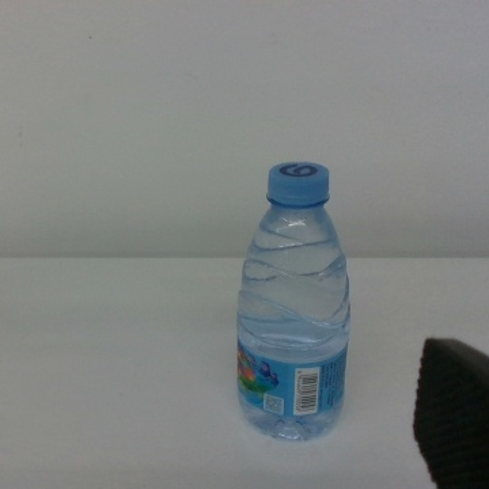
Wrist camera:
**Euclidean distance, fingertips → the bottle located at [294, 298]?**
22.4 cm

